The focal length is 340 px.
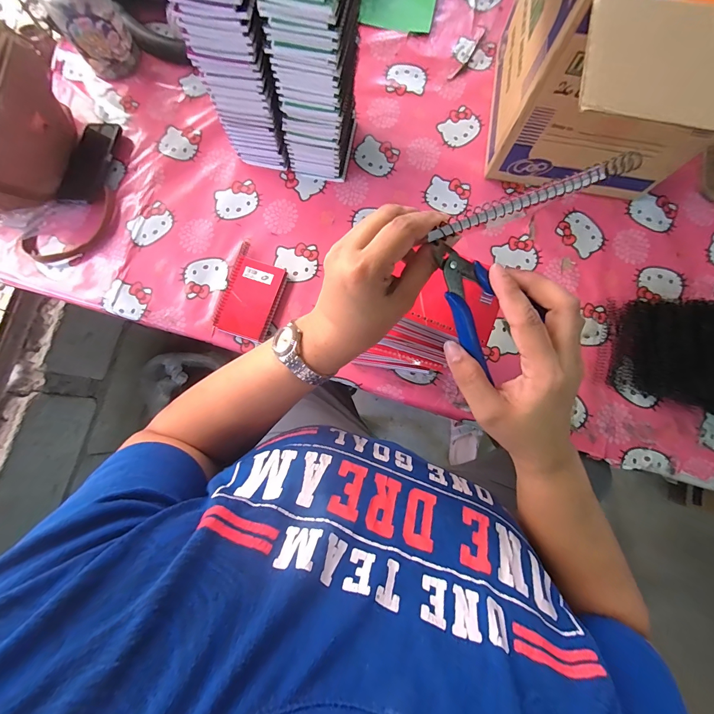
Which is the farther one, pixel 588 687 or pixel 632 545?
pixel 632 545

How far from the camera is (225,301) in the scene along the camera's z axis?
58.1 centimetres

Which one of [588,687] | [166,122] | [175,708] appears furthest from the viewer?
[166,122]

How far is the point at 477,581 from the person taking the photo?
230mm

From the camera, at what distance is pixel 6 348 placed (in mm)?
753

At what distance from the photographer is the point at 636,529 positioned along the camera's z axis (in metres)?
1.244

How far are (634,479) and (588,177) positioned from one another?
139.3 cm

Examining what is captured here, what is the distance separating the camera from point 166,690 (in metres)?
0.143

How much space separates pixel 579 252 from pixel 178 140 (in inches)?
30.18

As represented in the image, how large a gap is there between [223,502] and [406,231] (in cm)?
21.0

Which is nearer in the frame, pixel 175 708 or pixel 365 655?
pixel 175 708

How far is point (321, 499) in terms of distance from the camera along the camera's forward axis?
0.249 meters

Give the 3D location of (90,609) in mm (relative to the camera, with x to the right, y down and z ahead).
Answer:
(-124, 118, 161)

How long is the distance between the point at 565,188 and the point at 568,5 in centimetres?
33.9

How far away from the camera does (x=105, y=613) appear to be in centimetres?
16.1

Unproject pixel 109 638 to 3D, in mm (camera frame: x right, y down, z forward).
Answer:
(-109, 124, 151)

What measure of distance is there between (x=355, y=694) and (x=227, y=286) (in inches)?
21.80

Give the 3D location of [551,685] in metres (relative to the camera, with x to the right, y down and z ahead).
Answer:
(0.107, 0.181, 0.190)

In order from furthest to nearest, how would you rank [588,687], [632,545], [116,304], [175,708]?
[632,545], [116,304], [588,687], [175,708]

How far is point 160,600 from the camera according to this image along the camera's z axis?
16.5cm

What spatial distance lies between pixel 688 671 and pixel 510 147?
179.5cm

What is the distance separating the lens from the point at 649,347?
0.554m
